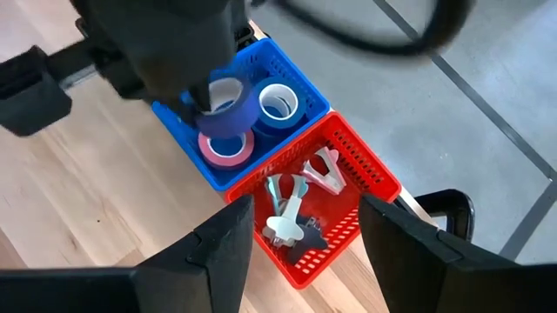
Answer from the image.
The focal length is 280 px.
Distance the end effector must still advance to come level with the pink roll @ (228, 148)?
8.4 in.
Is the pink roll @ (228, 148) on the left or right of the gripper as seen in the photo?
It's left for the pink roll @ (228, 148).
Say whether the red basket @ (348, 175) is less than 20 in from the pincer tips. Return a boolean.
true
